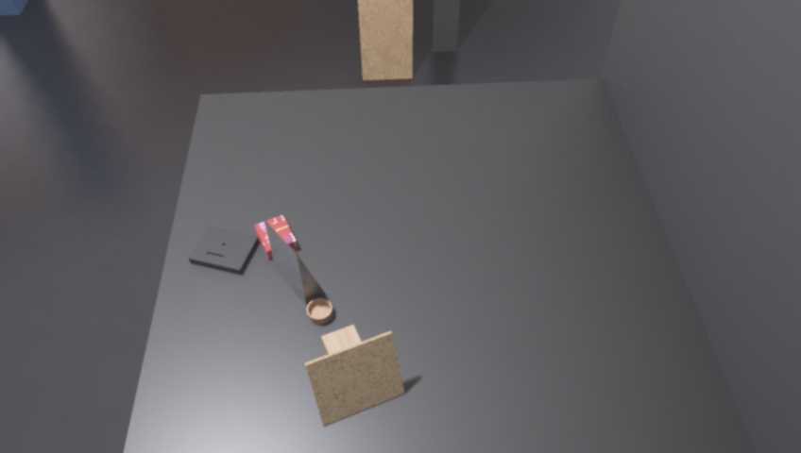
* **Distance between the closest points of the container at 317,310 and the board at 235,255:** 0.129 m
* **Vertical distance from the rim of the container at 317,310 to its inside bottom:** 0.013 m
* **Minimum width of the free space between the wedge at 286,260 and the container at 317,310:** 0.007 m
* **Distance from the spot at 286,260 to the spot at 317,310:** 0.089 m
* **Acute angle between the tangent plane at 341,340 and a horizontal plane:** 0 degrees
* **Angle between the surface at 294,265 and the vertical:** 0 degrees
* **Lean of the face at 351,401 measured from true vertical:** 24 degrees
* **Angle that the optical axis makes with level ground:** 49 degrees
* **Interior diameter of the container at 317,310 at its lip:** 0.033 m
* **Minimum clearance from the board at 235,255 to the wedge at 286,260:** 0.048 m
